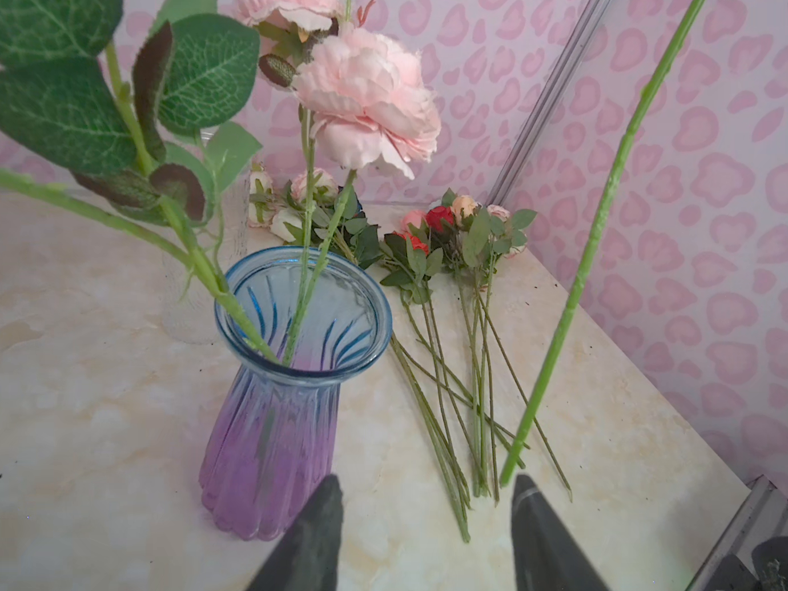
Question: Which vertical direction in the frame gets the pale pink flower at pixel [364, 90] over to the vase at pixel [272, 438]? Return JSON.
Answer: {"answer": "down"}

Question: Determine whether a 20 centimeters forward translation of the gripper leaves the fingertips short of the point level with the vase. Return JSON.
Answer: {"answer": false}

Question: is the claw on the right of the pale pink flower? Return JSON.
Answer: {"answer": true}

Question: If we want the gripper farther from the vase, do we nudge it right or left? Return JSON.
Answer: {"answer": "right"}

